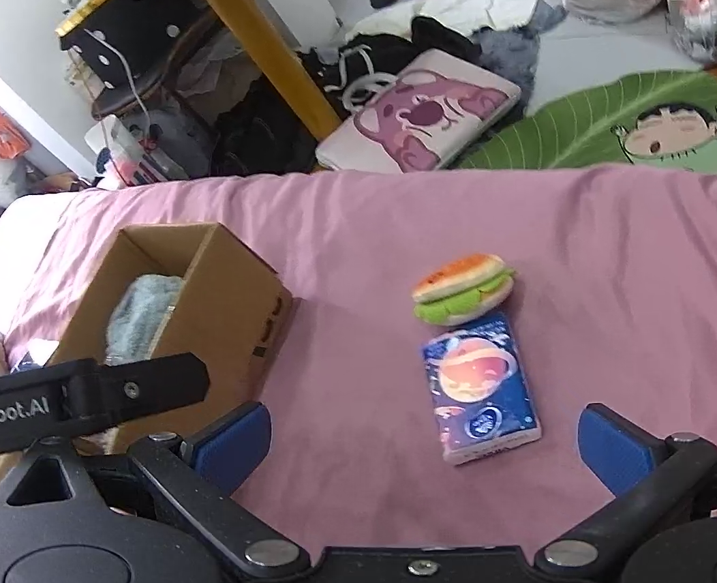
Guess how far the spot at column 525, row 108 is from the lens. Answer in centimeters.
98

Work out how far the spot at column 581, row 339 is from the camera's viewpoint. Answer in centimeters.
25

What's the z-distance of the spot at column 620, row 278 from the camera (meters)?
0.25

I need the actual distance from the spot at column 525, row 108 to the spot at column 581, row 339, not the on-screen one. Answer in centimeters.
88

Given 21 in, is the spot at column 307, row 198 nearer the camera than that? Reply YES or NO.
YES

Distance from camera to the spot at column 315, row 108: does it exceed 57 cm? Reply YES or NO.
YES

